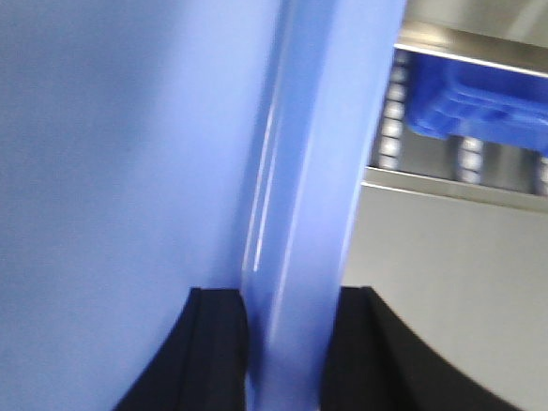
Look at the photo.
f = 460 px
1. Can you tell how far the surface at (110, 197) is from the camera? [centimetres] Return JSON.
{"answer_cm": 15}
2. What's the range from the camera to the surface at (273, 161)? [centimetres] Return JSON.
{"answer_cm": 13}
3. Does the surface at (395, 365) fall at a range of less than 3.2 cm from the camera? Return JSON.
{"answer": false}
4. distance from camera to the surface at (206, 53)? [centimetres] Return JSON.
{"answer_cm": 16}
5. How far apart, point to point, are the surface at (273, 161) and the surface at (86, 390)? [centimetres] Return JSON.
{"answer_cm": 9}
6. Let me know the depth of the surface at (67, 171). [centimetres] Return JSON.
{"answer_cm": 15}
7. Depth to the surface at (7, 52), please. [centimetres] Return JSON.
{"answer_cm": 16}
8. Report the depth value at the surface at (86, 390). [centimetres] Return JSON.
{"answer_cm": 14}
